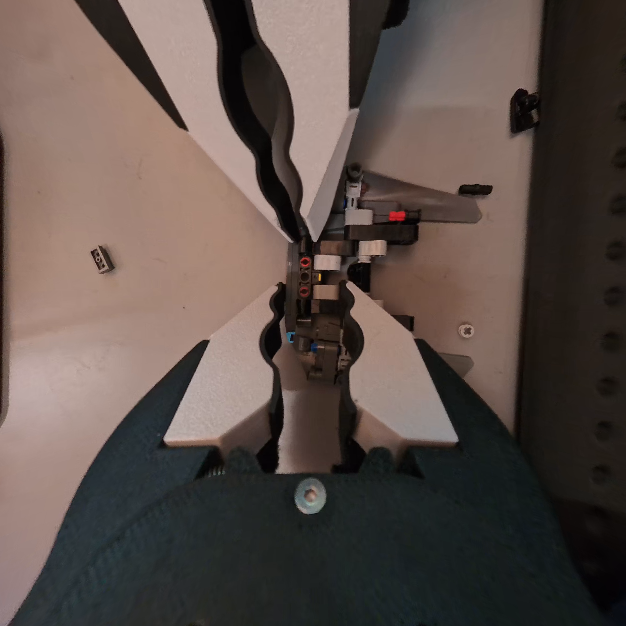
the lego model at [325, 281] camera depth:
15.6 centimetres
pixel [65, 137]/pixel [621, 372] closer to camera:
pixel [621, 372]
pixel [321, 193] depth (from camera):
10.9 centimetres
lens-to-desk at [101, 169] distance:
16.7 centimetres
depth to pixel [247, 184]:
10.9 centimetres
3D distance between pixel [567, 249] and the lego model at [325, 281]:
12.3 centimetres
